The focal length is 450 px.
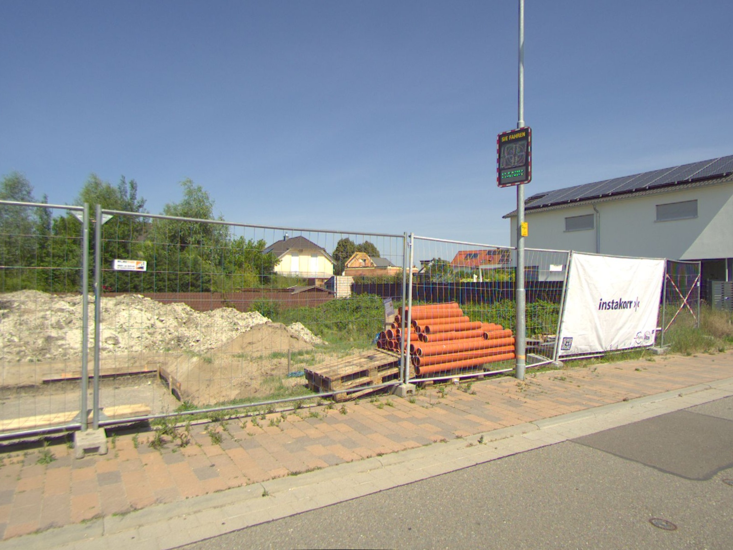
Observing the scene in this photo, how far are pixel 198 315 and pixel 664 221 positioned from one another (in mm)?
22857

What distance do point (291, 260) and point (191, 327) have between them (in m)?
34.9

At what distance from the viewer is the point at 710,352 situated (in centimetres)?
979

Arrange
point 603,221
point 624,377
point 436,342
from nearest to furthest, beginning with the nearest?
point 436,342, point 624,377, point 603,221

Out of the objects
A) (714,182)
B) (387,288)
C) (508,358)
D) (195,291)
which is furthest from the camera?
(387,288)

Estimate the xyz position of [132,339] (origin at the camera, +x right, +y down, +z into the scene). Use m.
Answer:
(-11.12, 2.92, 20.86)

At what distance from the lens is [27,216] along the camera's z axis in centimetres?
2827

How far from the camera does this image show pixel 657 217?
69.8ft

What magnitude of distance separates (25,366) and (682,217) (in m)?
28.5

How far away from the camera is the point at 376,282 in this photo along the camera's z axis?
3530 centimetres

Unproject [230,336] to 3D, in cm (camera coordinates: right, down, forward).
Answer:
(-609, 261, 1985)

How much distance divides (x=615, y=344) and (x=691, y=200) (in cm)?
1488

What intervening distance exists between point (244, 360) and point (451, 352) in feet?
40.6

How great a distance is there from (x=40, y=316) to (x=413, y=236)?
2126cm

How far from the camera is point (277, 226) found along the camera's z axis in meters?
4.66

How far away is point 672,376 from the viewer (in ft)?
24.1

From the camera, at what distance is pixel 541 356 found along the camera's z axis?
7874 millimetres

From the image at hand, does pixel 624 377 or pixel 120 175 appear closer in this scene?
pixel 624 377

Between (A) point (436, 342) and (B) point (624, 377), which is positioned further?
(B) point (624, 377)

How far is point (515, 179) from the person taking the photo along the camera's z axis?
6768 millimetres

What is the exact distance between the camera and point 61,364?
18409 millimetres

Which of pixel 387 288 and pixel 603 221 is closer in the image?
pixel 603 221

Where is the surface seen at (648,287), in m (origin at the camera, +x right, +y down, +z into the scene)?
(5.82, 0.26, 9.63)
